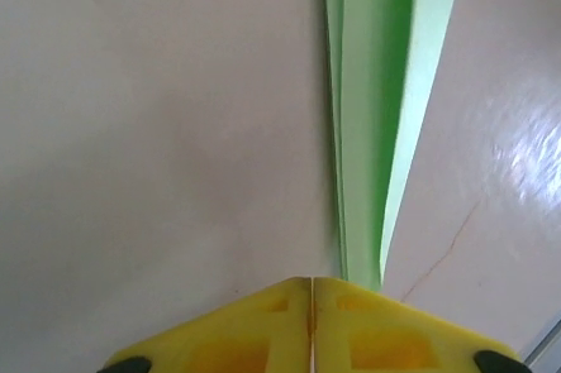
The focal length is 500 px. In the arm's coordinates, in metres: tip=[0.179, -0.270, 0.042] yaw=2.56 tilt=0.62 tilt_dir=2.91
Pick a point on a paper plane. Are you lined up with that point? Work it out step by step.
Paper plane: pixel (386, 6)
Going straight down, the gripper lands at: (244, 242)
Gap right in the image ≈ 0.034 m
Gap up in the image ≈ 0.054 m
Image right, in the arm's axes = (cos(yaw), sin(yaw)) = (cos(2.56), sin(2.56)) = (-0.836, 0.549)
Image up, in the arm's axes = (-sin(yaw), cos(yaw)) = (-0.549, -0.836)
Move = gap right * image right + gap up * image up = 0.034 * (-0.836, 0.549) + 0.054 * (-0.549, -0.836) = (-0.058, -0.026) m
New position = tip + move = (0.179, -0.270) + (-0.058, -0.026) = (0.121, -0.296) m
Length of the move = sqrt((-0.058)^2 + (-0.026)^2) = 0.064 m
Lined up (within 0.02 m)? 0.064 >= 0.02, so no
